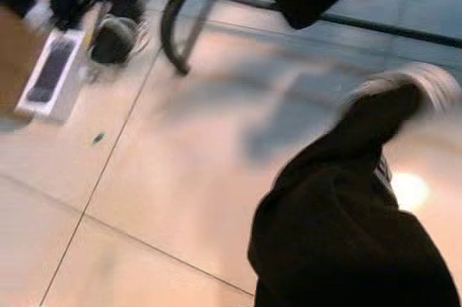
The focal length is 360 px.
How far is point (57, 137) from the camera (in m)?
0.929
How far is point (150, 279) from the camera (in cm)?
76.6
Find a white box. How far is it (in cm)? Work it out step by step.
Position in the image: (51, 89)
Edges: (41, 115), (78, 31)
Span in pixels = √((78 − 41)² + (115 − 31)²) = 92 px
True span ≈ 24.3 cm
Distance = focal length × true span / span in pixels = 360 × 24.3 / 92 = 95.1 cm
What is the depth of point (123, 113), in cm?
89.5
